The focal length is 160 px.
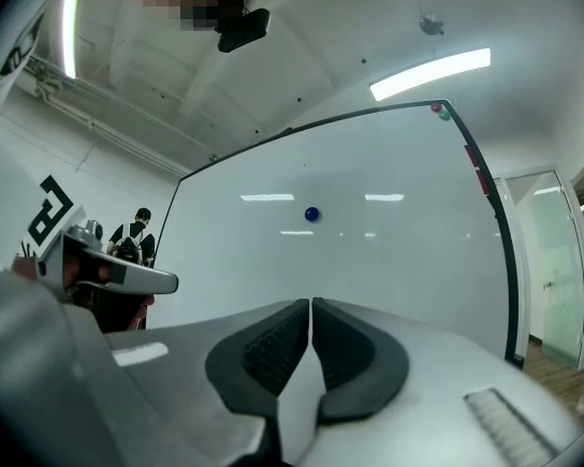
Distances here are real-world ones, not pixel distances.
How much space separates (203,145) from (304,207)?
3440 millimetres

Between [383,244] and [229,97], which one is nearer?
[383,244]

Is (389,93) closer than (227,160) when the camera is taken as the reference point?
No

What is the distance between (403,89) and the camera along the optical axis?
890 millimetres

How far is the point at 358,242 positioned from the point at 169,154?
3477mm

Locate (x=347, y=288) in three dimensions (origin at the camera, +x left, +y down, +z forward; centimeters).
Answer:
(-8.8, 9.1, 25.0)

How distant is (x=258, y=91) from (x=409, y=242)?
2768mm

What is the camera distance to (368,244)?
251 mm

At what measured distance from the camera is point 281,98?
1959 millimetres

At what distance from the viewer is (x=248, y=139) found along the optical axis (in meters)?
2.837

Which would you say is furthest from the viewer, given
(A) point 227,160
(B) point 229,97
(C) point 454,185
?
(B) point 229,97

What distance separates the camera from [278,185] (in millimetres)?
395

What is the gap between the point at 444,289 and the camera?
17.4 centimetres

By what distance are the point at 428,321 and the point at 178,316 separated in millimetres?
650

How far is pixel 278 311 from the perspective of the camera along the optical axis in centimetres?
9.1

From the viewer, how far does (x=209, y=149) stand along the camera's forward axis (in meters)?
2.831

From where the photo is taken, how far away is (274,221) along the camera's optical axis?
365 millimetres

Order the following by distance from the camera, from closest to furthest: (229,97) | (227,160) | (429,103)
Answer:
(429,103) → (227,160) → (229,97)

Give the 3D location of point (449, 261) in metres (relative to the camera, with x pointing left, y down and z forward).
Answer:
(-0.234, 0.048, 0.179)

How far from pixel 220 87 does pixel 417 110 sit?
2.817m

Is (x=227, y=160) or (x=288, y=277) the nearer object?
(x=288, y=277)

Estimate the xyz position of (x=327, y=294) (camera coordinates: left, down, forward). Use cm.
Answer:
(-5.9, 10.4, 26.1)

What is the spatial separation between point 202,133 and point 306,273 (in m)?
3.658
